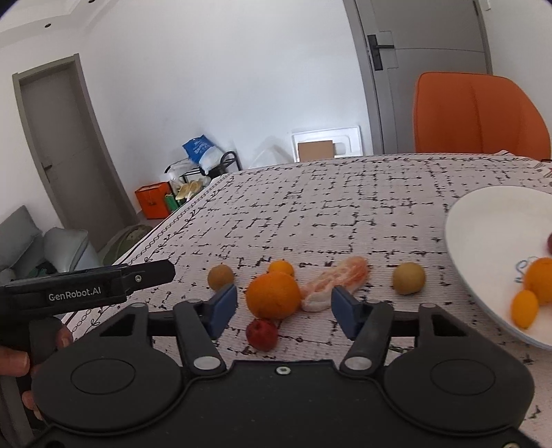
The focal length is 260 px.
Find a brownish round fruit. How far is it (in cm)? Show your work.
Position in the image: (220, 276)
Edge pixels: (207, 283), (232, 270)
Size in pixels = √((232 − 207)² + (283 − 270)²) = 28 px
Physical size ≈ 2.7 cm
Depth = focal length × physical size / size in pixels = 260 × 2.7 / 28 = 25.1 cm
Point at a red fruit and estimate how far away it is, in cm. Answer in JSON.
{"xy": [262, 334], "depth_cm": 17.0}
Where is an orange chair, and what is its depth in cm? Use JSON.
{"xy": [479, 114], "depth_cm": 52.2}
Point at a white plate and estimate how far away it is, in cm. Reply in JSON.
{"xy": [483, 227], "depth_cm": 19.4}
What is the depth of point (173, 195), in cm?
208.2
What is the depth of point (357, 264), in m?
0.20
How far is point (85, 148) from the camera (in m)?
1.84
